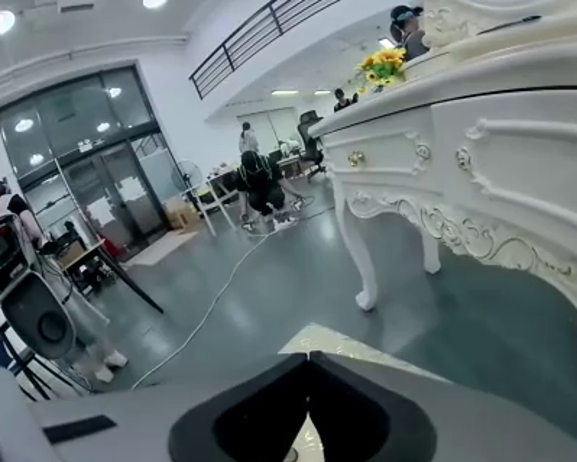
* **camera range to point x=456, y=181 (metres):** 0.21
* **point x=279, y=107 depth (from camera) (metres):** 5.95
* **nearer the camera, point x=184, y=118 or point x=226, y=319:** point x=226, y=319
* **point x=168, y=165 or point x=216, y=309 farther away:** point x=168, y=165
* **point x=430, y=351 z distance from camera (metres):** 0.61
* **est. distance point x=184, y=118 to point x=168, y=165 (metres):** 1.33
